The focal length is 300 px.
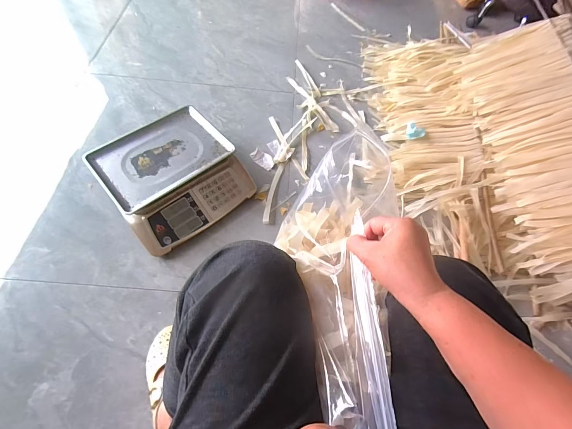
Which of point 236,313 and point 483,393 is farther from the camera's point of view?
point 236,313

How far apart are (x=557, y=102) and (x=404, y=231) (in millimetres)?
965

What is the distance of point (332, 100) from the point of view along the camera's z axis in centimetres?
115.3

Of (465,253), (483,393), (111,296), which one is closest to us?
(483,393)

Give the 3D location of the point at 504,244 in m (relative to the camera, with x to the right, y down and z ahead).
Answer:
(0.615, 0.086, 0.837)

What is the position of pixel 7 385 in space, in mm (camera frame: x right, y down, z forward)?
(-586, 359, 625)

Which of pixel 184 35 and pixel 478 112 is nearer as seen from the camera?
pixel 478 112

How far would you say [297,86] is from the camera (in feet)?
3.864

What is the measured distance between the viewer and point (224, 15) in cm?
141.2

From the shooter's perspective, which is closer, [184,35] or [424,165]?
[424,165]

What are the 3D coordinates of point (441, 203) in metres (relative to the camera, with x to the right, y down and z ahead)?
(0.463, -0.033, 0.883)

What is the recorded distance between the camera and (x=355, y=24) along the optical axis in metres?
1.462

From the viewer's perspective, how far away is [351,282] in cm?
35.2

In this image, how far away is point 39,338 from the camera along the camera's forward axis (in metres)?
0.672

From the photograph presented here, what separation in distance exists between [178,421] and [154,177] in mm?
620

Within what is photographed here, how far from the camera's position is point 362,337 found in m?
0.319

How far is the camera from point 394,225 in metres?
0.316

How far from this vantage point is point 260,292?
1.131 feet

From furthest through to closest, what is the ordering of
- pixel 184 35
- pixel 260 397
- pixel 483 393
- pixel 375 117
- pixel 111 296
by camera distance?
pixel 184 35, pixel 375 117, pixel 111 296, pixel 260 397, pixel 483 393

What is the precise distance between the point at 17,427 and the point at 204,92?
1.049 metres

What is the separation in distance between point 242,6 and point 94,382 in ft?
5.360

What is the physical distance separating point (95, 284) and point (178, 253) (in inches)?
8.12

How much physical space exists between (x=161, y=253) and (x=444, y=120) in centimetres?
100.4
